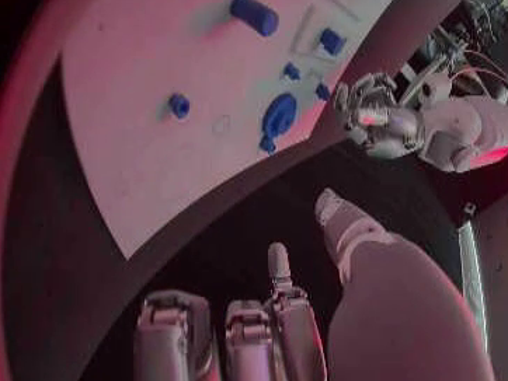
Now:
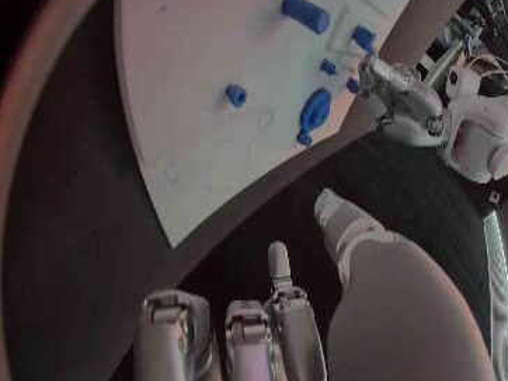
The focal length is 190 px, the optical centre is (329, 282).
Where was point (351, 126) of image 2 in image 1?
[322, 133]
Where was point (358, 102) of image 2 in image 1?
[329, 109]
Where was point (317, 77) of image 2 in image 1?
[280, 82]
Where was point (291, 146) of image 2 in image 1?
[254, 153]
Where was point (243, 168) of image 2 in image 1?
[199, 177]
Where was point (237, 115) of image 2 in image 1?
[185, 126]
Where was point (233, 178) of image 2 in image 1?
[188, 188]
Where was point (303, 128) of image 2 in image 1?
[266, 134]
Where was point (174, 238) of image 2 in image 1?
[127, 250]
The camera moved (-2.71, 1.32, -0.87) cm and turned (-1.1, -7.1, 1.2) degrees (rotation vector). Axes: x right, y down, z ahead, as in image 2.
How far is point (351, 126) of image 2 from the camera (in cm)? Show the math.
In image 1: (322, 133)
Lens distortion: too large to triangulate
Depth ≈ 45.5 cm
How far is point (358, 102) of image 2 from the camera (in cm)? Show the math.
In image 1: (329, 109)
Lens distortion: too large to triangulate
Depth ≈ 37.8 cm
